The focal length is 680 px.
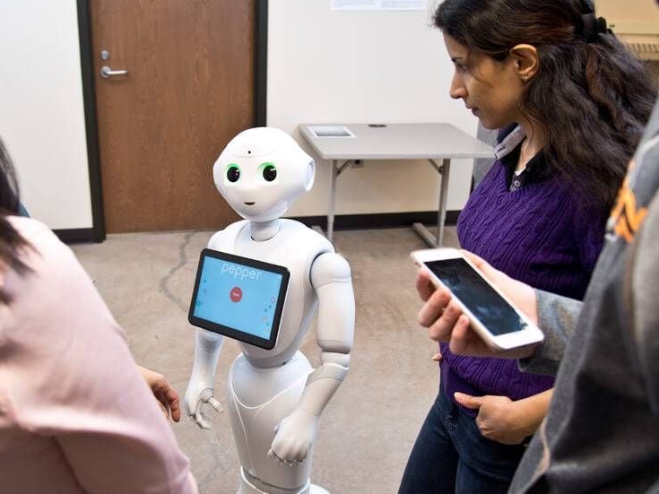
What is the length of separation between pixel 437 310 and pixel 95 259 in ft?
10.7

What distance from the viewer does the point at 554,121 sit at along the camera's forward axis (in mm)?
1096

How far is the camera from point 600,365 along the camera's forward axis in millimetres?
495

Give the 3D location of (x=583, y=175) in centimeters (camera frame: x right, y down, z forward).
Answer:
(37, -10, 104)

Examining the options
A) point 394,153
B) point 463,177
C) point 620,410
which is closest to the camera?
point 620,410

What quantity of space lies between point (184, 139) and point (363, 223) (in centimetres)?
128

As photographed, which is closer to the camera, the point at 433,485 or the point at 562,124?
the point at 562,124

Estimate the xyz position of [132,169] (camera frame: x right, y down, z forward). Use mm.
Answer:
(-1203, -470, 4079)

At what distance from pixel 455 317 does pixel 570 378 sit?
342mm

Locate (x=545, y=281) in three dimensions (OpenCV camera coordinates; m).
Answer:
(0.33, 0.05, 1.08)

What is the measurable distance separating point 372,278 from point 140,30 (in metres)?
1.92

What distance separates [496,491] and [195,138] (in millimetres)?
3348

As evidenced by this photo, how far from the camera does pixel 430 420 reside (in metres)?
1.34

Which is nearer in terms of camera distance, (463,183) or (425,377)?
(425,377)

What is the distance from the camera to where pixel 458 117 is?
4420 mm

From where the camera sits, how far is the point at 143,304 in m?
3.32

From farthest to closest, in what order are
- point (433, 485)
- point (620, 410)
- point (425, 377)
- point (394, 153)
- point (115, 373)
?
point (394, 153), point (425, 377), point (433, 485), point (115, 373), point (620, 410)

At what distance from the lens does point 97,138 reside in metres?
3.92

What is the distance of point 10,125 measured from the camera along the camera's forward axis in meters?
3.78

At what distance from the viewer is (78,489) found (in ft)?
2.20

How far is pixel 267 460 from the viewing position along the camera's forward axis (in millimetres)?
1646

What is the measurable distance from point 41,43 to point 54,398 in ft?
11.9

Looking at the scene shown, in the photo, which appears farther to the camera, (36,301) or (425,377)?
(425,377)
